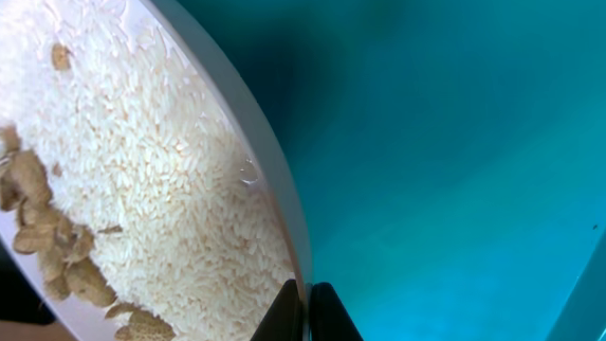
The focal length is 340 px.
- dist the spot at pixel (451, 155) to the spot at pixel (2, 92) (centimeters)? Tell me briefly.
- roughly 18.2 cm
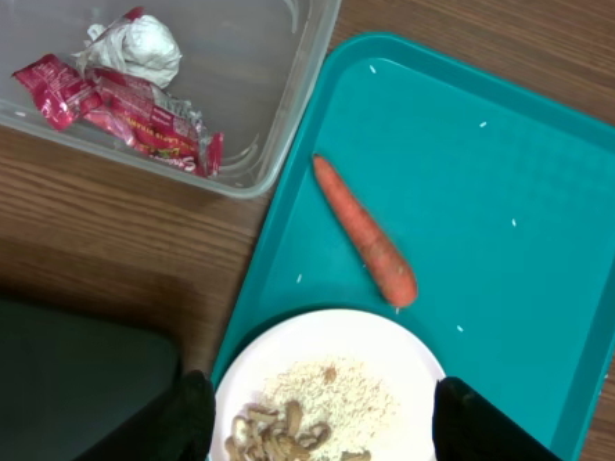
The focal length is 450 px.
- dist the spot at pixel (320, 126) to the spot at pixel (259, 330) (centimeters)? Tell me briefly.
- roughly 16.2 cm
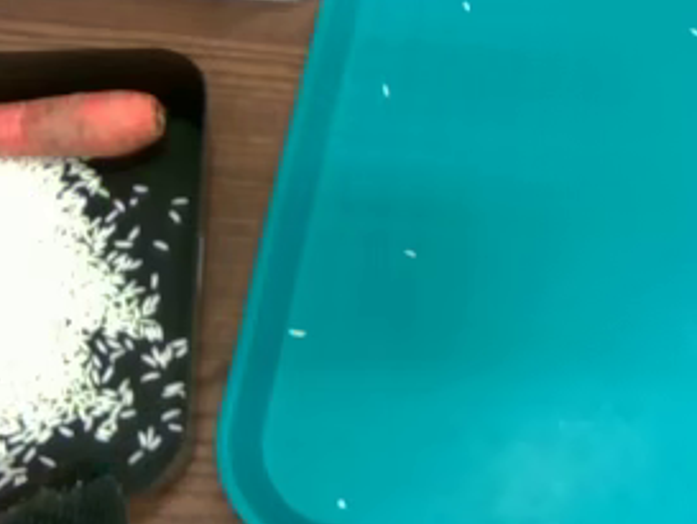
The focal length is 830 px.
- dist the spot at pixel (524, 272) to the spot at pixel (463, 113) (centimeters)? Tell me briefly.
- roughly 8.6 cm
